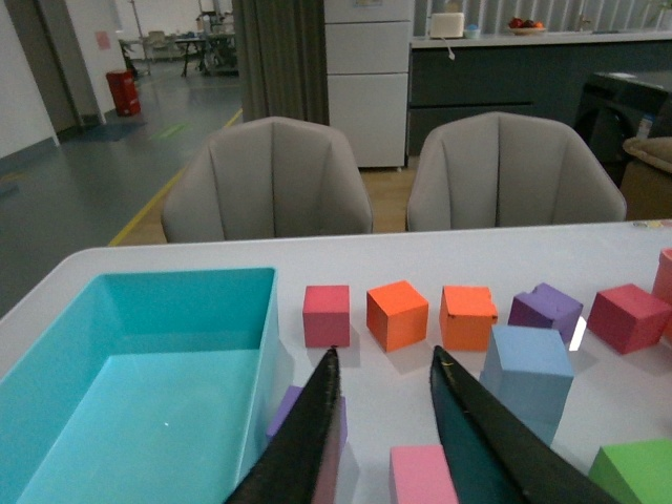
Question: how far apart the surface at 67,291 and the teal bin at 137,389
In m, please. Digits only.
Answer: 0.295

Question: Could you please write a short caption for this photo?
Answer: A gripper hovers over colourful blocks beside an empty bin on a white table.

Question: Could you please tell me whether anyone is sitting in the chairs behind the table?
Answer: No, they are empty.

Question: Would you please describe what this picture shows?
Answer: A dark two-fingered gripper reaches over a white table holding a teal bin and colourful blocks, with two grey chairs and a kitchen-like area behind it.

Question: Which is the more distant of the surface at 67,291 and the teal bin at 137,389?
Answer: surface at 67,291

